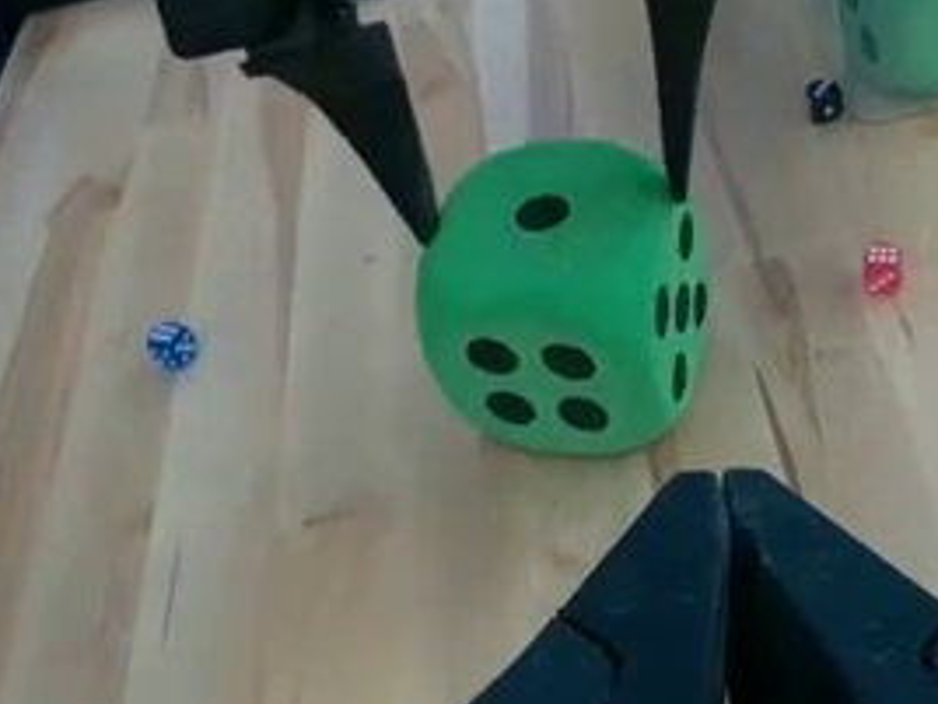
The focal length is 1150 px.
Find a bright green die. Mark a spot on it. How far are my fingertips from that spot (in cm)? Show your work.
Where the fingertips would meet: at (742, 531), depth ≈ 10.9 cm
Bright green die: at (561, 264), depth ≈ 34.2 cm
Forward = object depth - fingertip depth = 34.2 - 10.9 = 23.3 cm
Right of the fingertips ≈ -3.1 cm
Down from the fingertips ≈ -4.0 cm
Total distance = sqrt(forward^2 + right^2 + down^2) = sqrt(23.3^2 + (-3.1)^2 + (-4.0)^2) = 23.8 cm
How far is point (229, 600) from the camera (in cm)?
37.7
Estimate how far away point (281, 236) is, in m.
0.501
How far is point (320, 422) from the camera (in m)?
0.424
